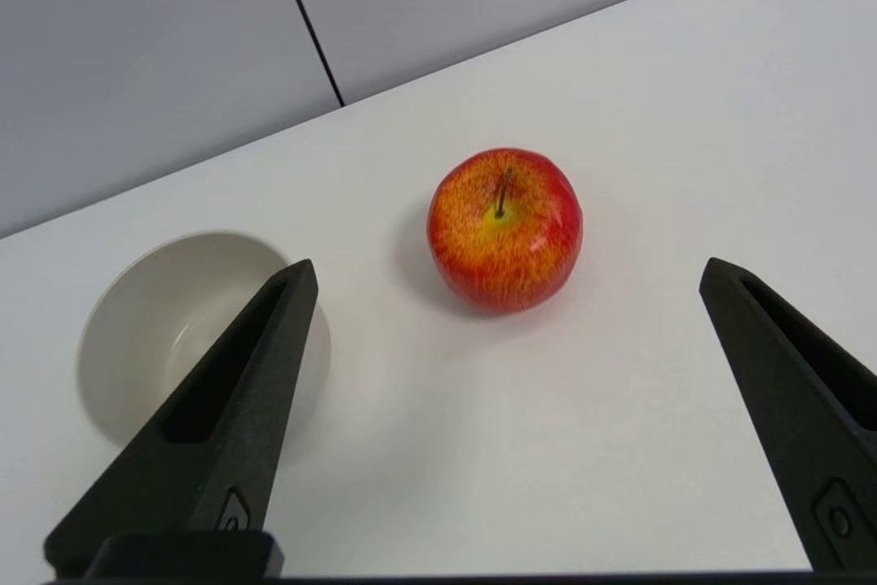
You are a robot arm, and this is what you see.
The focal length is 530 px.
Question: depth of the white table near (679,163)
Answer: 32.7 cm

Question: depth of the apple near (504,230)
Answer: 24.2 cm

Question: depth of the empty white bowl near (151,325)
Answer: 27.9 cm

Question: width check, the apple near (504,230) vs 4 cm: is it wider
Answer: Yes

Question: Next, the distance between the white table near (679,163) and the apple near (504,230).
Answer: 15.1 cm

